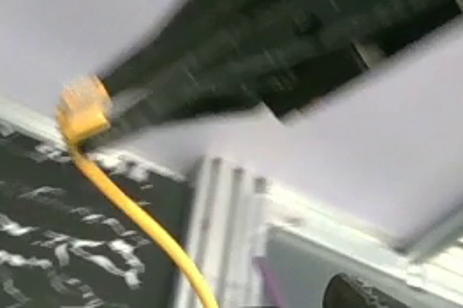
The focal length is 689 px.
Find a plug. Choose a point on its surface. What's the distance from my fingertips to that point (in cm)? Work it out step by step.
Where the fingertips would meet: pixel (146, 291), depth: about 14.9 cm
Plug: pixel (83, 108), depth: about 21.2 cm
Forward = object depth - fingertip depth = 21.2 - 14.9 = 6.3 cm
Right of the fingertips: about -2.0 cm
Down from the fingertips: about -4.8 cm
Total distance = sqrt(forward^2 + right^2 + down^2) = sqrt(6.3^2 + (-2.0)^2 + (-4.8)^2) = 8.2 cm
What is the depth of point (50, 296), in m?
0.642
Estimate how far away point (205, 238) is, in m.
0.752
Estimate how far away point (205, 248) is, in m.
0.743
